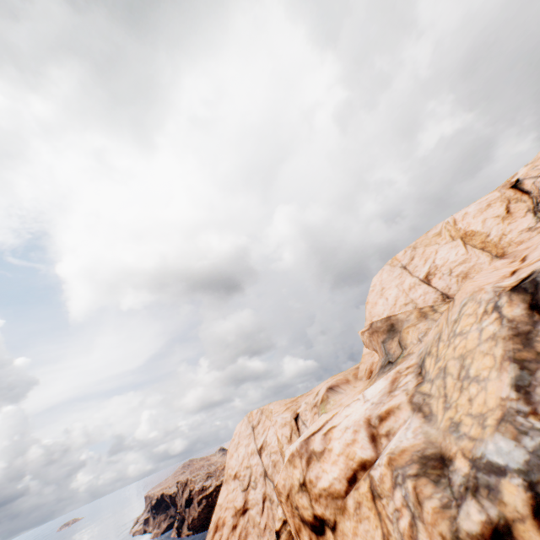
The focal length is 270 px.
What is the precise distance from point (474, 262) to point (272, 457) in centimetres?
3975

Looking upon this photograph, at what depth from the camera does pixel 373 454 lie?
13.6m

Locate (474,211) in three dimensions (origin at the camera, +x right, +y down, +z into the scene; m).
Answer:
(21.14, -6.06, 27.89)

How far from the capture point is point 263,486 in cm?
4234

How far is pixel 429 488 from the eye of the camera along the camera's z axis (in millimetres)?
10047

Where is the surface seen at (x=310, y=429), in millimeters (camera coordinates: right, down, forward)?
(4464, 17350, 29453)

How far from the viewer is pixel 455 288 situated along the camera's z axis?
2986cm

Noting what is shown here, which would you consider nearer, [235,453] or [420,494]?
[420,494]

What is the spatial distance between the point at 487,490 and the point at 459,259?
2720 centimetres

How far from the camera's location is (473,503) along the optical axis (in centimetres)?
862

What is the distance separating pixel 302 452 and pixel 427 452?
25.4ft

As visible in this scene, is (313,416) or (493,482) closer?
(493,482)

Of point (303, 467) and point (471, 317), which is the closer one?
point (471, 317)

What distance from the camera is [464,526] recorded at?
8.57 meters

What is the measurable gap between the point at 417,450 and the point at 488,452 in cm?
300

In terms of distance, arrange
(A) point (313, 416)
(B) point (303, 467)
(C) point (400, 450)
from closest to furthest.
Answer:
(C) point (400, 450)
(B) point (303, 467)
(A) point (313, 416)

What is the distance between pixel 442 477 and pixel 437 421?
6.95 feet

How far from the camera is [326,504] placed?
14.3 metres

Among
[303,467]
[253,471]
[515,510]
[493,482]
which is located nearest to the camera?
[515,510]

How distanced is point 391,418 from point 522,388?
629 centimetres

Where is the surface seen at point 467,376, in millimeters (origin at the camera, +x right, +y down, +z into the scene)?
(7992, 4311, 10906)

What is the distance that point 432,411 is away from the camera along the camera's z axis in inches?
479

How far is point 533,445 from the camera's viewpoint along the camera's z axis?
7.83 metres
